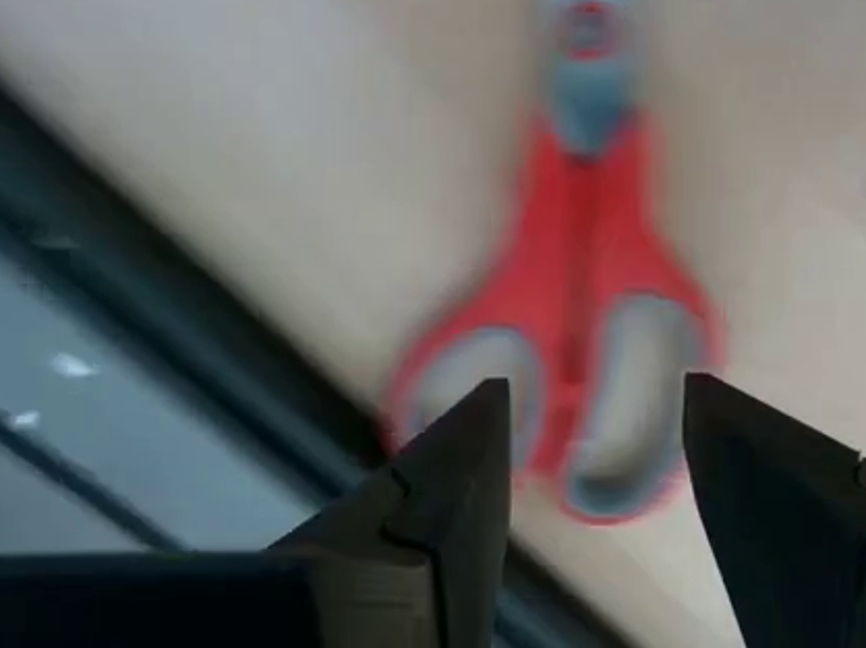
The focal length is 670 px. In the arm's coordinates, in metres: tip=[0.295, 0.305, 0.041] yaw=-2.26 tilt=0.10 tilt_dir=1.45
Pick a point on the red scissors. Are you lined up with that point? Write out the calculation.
Red scissors: pixel (587, 276)
Spot straight below the gripper: (591, 298)
Gap right in the picture: about -0.002 m
Gap up in the picture: about 0.005 m
Picture right, in the arm's axes = (cos(yaw), sin(yaw)) = (cos(-2.26), sin(-2.26)) = (-0.636, -0.772)
Picture up, in the arm's axes = (-sin(yaw), cos(yaw)) = (0.772, -0.636)
Move = gap right * picture right + gap up * picture up = -0.002 * (-0.636, -0.772) + 0.005 * (0.772, -0.636) = (0.005, -0.002) m
New position = tip + move = (0.295, 0.305) + (0.005, -0.002) = (0.300, 0.303) m
Length of the move = sqrt(0.005^2 + (-0.002)^2) = 0.005 m
Lined up (within 0.02 m)? 0.005 < 0.02, so yes
